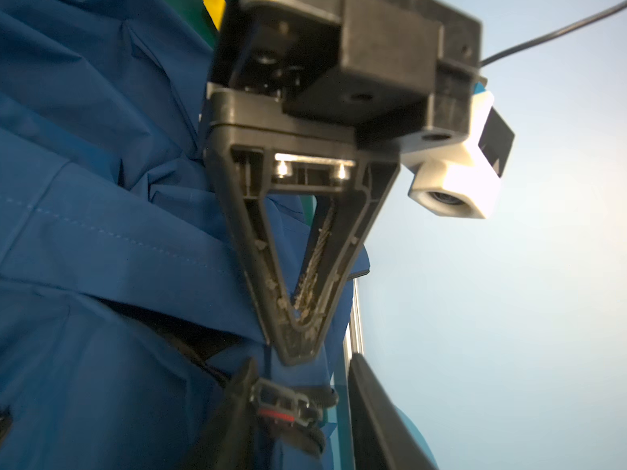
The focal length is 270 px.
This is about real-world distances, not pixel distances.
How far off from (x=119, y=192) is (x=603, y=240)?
56.4 centimetres

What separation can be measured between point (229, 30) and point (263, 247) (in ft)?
0.191

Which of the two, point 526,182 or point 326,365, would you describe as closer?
point 326,365

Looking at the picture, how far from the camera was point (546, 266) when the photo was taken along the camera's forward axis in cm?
42.5

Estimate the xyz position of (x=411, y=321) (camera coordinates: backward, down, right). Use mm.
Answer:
(-504, 143, 173)

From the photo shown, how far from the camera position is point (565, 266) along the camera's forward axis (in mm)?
416

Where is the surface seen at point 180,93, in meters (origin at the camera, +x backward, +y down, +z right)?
(-0.262, -0.137, -0.138)

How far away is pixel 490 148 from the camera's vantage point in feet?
0.454

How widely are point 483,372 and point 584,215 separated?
262 mm

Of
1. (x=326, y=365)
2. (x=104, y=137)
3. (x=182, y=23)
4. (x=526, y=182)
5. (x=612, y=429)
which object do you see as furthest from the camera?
(x=526, y=182)

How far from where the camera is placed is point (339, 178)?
0.090 m

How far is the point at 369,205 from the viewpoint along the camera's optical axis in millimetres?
104

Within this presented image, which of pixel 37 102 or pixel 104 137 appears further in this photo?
pixel 104 137

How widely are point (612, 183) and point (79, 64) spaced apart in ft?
2.095

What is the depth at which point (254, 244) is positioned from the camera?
8.6cm

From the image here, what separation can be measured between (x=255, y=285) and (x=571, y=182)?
0.532 m

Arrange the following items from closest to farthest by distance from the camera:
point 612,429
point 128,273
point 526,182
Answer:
point 128,273 < point 612,429 < point 526,182

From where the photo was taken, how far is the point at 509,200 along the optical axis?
1.506 ft

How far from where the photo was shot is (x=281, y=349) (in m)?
0.104

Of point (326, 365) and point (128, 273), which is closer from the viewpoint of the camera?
point (128, 273)

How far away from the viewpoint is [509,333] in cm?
43.4

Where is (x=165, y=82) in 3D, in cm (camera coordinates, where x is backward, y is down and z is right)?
(-25.5, -14.5, -15.1)

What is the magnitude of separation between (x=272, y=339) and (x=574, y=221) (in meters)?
0.508
